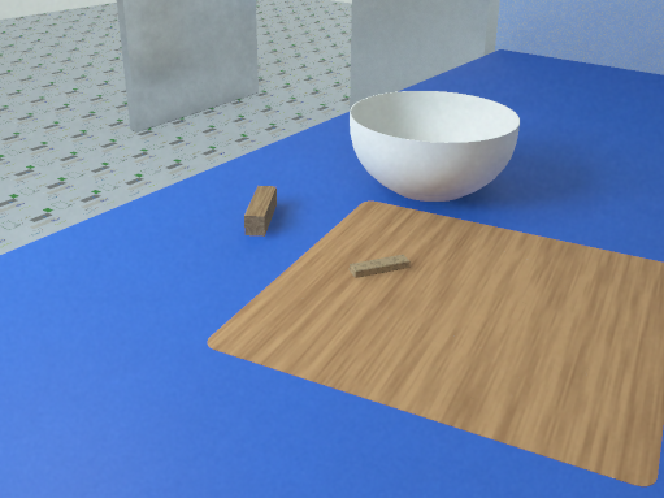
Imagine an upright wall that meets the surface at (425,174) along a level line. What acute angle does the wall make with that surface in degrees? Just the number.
19
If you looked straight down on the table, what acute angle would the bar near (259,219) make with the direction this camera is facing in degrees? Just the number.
5
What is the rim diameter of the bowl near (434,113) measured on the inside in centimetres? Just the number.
19
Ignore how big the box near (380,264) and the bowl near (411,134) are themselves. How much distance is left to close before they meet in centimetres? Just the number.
11
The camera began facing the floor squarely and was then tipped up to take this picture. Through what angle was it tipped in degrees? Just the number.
62
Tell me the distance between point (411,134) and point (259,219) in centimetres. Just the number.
28
